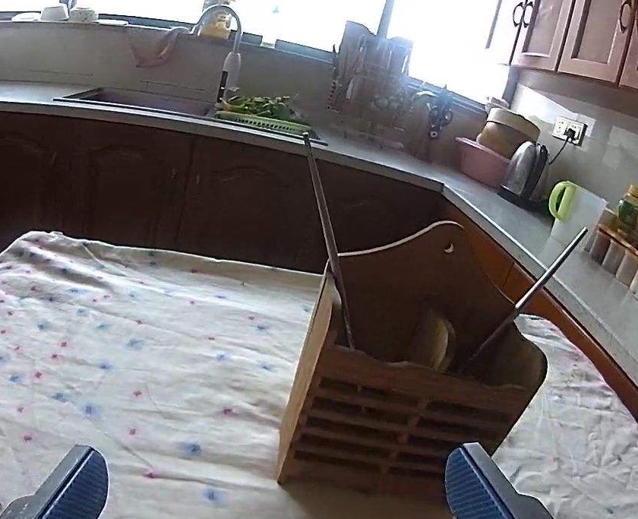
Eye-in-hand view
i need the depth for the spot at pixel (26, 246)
45.6 cm.
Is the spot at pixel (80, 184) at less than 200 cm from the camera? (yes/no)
Yes.
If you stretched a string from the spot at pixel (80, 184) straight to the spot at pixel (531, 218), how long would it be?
131.8 cm.
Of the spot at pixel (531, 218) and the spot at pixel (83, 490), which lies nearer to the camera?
The spot at pixel (83, 490).
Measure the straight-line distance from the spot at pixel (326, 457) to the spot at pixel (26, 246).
40.3 cm.
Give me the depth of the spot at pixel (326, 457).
28.4 cm.
